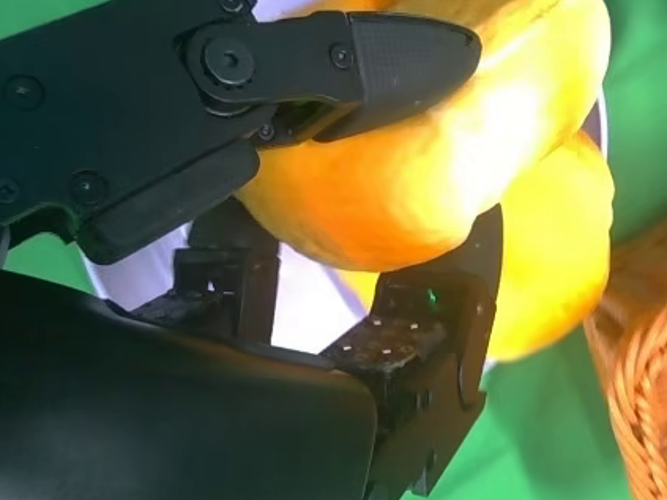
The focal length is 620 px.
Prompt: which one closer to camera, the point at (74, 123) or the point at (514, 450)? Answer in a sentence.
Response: The point at (74, 123) is the nearer one.

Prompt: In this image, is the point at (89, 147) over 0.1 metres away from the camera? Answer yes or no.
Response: No

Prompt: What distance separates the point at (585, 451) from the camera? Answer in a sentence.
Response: The point at (585, 451) sits about 0.330 metres away.

